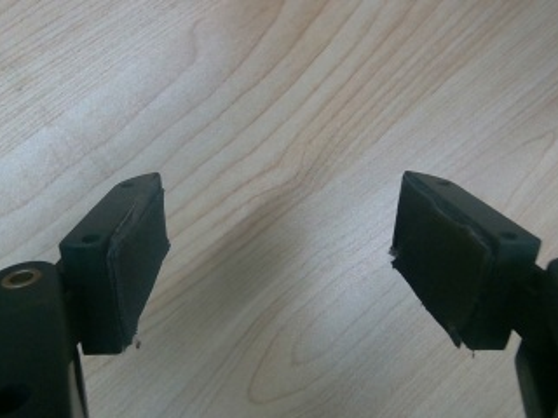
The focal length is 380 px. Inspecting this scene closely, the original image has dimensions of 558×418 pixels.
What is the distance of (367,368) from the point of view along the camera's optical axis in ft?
0.49

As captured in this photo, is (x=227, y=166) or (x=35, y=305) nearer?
(x=35, y=305)

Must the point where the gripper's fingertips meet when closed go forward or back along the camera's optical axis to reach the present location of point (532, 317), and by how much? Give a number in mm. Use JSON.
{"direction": "back", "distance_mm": 40}

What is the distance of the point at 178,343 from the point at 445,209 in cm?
10.2

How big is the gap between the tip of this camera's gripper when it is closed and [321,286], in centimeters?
4.5

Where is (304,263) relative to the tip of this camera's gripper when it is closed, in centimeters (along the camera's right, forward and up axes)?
(0.6, 3.5, -1.5)

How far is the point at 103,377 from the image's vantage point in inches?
5.17

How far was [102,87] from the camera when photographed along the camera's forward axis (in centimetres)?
14.2

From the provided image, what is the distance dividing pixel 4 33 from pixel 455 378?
0.731 ft

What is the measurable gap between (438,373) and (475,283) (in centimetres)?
9.3

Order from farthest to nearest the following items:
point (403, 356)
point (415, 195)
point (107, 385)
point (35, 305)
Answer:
point (403, 356) > point (107, 385) > point (415, 195) > point (35, 305)

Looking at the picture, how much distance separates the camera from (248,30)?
0.508 ft

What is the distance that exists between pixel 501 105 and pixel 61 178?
18.5 cm

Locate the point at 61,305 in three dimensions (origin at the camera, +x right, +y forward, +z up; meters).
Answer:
(-0.038, 0.063, -0.017)

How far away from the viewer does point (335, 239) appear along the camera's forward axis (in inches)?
5.97

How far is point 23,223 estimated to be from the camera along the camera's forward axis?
132mm

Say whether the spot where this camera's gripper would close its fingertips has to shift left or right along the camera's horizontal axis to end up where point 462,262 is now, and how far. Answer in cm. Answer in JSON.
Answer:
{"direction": "right", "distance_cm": 3.5}

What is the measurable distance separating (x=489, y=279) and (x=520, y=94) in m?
0.13

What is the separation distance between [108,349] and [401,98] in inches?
5.71

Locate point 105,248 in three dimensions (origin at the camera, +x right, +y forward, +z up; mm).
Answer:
(-33, 70, -8)

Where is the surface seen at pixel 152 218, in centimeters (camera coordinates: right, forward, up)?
(-3.2, 9.4, -0.2)

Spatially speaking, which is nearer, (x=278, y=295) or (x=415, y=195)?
(x=415, y=195)

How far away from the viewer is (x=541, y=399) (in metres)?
0.07

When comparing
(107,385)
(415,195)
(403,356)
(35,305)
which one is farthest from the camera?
(403,356)

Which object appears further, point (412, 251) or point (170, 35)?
point (170, 35)

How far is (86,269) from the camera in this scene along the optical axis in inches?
2.76

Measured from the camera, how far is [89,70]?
0.466 feet
